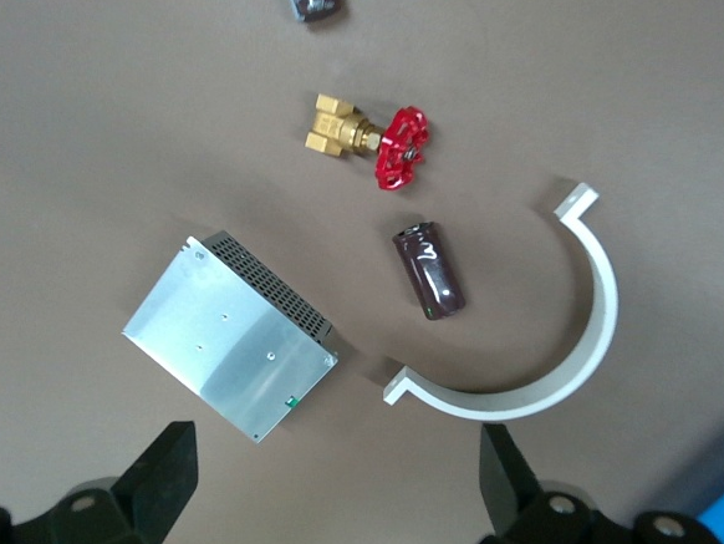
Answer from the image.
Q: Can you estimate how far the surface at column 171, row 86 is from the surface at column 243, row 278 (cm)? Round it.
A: About 14 cm apart.
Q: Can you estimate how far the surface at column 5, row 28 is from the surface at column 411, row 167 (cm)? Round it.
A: About 30 cm apart.
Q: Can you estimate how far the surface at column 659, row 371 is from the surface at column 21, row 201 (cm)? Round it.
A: About 49 cm apart.
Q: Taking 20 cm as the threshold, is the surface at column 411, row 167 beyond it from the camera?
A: Yep
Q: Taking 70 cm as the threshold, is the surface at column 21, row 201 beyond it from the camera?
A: Nope
